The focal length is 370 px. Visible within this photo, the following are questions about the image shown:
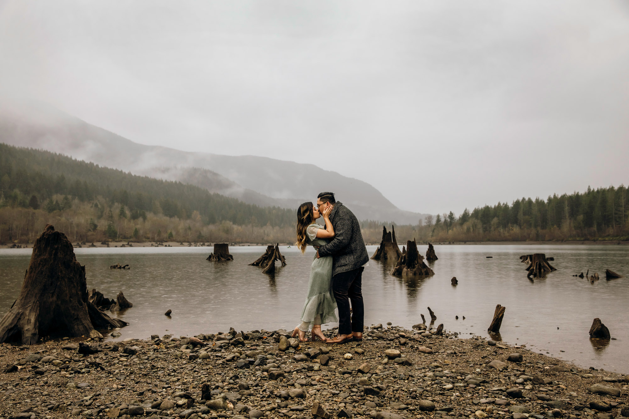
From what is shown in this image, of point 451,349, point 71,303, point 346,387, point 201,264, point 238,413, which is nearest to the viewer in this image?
point 238,413

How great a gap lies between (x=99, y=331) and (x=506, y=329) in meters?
12.4

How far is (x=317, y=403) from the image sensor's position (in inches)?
188

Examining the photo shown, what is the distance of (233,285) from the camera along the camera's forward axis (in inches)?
969

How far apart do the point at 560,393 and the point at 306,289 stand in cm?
1762

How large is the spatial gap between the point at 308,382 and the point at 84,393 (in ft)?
11.3

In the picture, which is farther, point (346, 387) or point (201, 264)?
point (201, 264)

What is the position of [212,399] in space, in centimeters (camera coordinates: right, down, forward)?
(-143, 268, 514)

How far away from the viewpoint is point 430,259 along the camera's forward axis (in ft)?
182

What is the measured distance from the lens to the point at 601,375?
21.9ft

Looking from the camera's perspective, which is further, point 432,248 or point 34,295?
point 432,248

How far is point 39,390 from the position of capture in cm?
569

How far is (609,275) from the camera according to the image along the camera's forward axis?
27.4 meters

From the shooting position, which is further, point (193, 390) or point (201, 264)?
point (201, 264)

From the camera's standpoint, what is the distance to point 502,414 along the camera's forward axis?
476cm

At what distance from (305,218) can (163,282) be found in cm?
2235

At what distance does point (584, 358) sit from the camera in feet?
26.6

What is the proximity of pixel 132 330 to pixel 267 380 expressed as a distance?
7084 millimetres

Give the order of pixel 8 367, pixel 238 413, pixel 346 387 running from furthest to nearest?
pixel 8 367, pixel 346 387, pixel 238 413

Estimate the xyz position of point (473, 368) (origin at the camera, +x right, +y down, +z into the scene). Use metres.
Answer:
(2.96, 2.97, 6.81)

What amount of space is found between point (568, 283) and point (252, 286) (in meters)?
21.4

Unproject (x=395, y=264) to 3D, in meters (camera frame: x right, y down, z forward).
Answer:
(9.35, 6.33, 42.06)

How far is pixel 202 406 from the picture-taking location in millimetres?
4941
